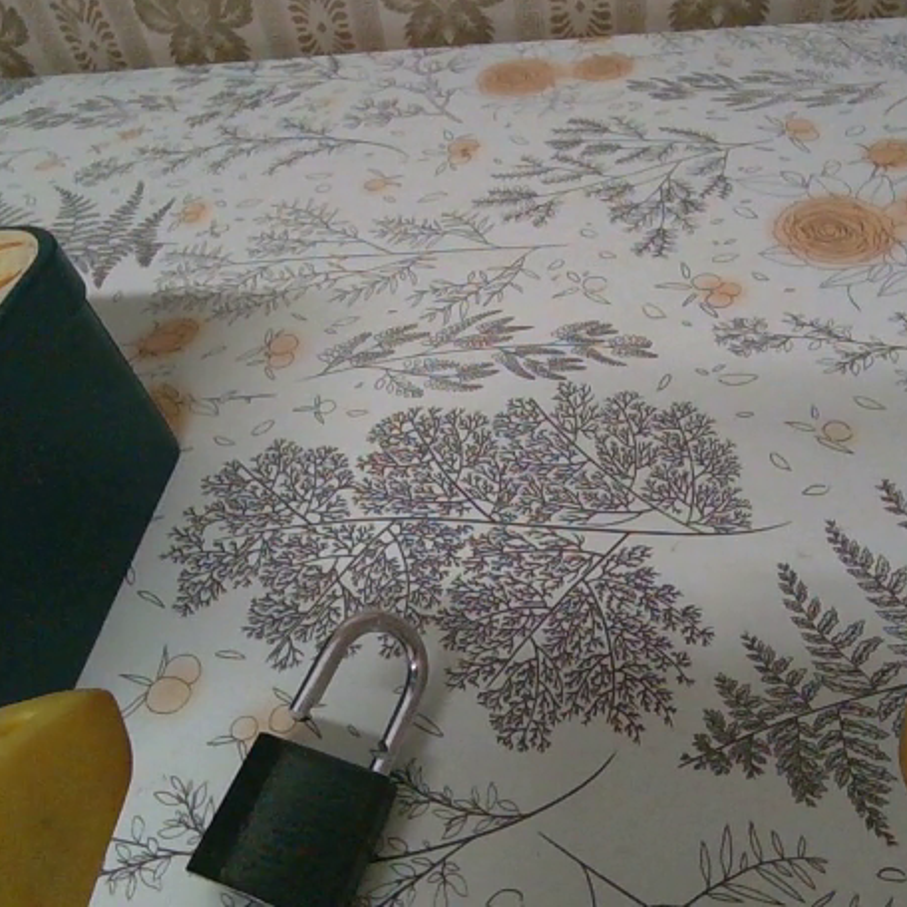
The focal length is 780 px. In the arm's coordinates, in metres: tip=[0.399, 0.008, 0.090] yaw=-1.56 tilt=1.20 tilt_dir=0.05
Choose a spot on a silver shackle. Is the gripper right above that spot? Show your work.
Silver shackle: pixel (368, 623)
Where the gripper would land: (559, 884)
Error right in the image ~ -0.036 m
Error up in the image ~ 0.044 m
Image right, in the arm's axes = (cos(yaw), sin(yaw)) = (cos(-1.56), sin(-1.56)) = (0.011, -1.000)
Image up, in the arm's axes = (-sin(yaw), cos(yaw)) = (1.000, 0.011)
Move = error right * image right + error up * image up = -0.036 * (0.011, -1.000) + 0.044 * (1.000, 0.011) = (0.044, 0.036) m
New position = tip + move = (0.399, 0.008) + (0.044, 0.036) = (0.443, 0.044) m
Distance to move = sqrt(0.044**2 + 0.036**2) = 0.057 m
Lined up (within 0.02 m)? 0.057 >= 0.02, so no
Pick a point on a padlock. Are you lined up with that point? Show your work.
Padlock: pixel (289, 838)
Where the gripper would land: (559, 884)
Error right in the image ~ -0.051 m
Error up in the image ~ 0.008 m
Image right, in the arm's axes = (cos(yaw), sin(yaw)) = (cos(-1.56), sin(-1.56)) = (0.011, -1.000)
Image up, in the arm's axes = (-sin(yaw), cos(yaw)) = (1.000, 0.011)
Move = error right * image right + error up * image up = -0.051 * (0.011, -1.000) + 0.008 * (1.000, 0.011) = (0.007, 0.051) m
New position = tip + move = (0.399, 0.008) + (0.007, 0.051) = (0.406, 0.059) m
Distance to move = sqrt(0.007**2 + 0.051**2) = 0.051 m
Lined up (within 0.02 m)? 0.051 >= 0.02, so no
